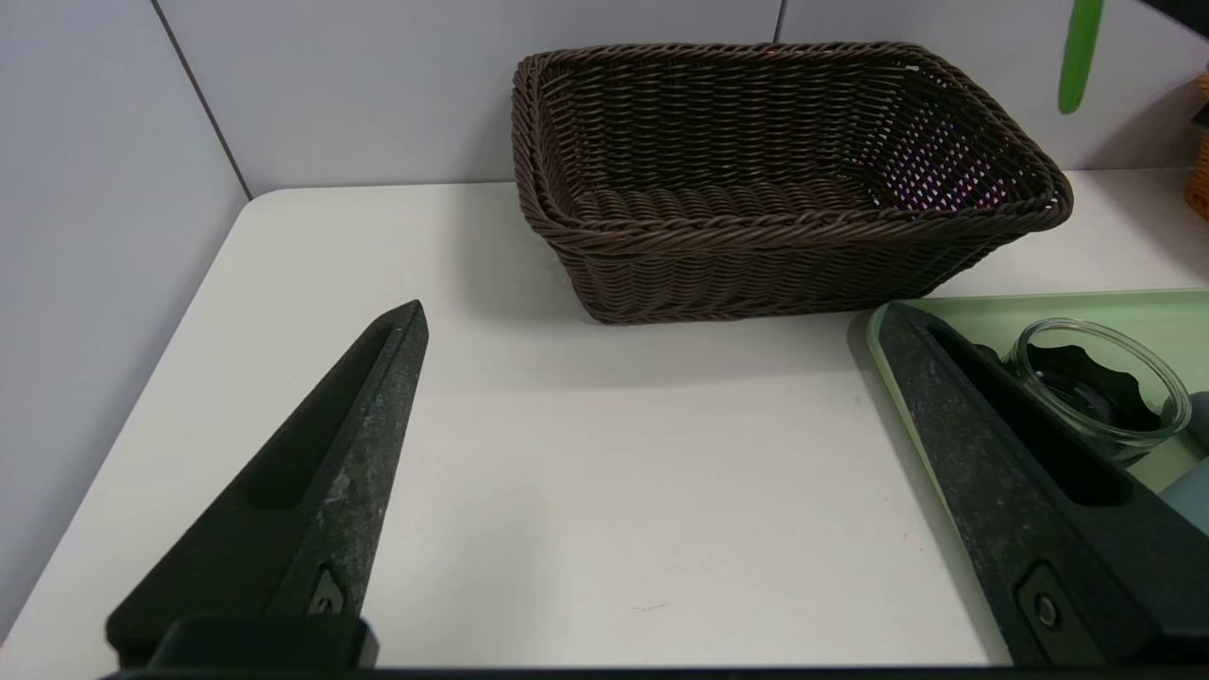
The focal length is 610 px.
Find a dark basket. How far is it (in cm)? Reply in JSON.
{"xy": [783, 178], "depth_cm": 47.7}
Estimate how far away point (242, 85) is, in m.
0.422
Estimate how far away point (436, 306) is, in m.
0.399
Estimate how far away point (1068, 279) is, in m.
0.421
